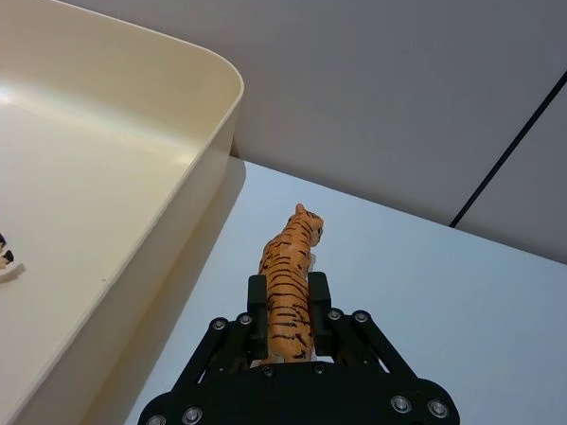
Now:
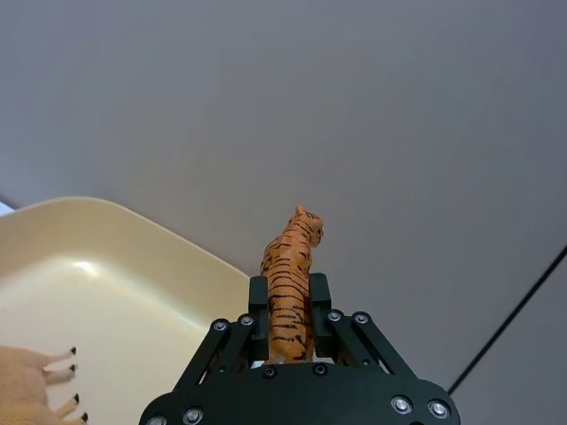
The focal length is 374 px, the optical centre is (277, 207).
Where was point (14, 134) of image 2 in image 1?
out of view
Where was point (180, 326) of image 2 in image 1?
[137, 144]
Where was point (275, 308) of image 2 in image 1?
moved
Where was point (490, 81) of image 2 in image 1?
out of view
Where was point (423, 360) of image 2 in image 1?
[471, 110]
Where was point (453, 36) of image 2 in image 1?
out of view
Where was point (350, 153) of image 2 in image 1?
out of view
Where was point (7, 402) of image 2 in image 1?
out of view
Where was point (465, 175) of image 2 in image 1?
out of view
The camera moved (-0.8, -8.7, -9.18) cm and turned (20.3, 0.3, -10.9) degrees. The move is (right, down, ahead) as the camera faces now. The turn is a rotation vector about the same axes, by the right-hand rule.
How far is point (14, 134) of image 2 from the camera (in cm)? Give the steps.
Match in image 1: out of view, so can't triangulate
Estimated depth ~ 41.7 cm
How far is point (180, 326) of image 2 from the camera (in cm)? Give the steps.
Match in image 1: (137, 144)
Lens distortion: small
Corrected for the turn = (137, 144) rotated by (-20.3, -0.3, 10.9) degrees = (138, 251)
Disparity in y = 251 - 326 = -75 px
Pixels from centre = 251 - 207 = 44 px
Depth = (focal length * move down - pixels from centre * move ahead) / disparity = (374 * (-8.7) - 44 * (-9.18)) / (-75) = (-3253.8 - (-403.92)) / (-75) = -2849.88 / (-75) = 38.0 cm
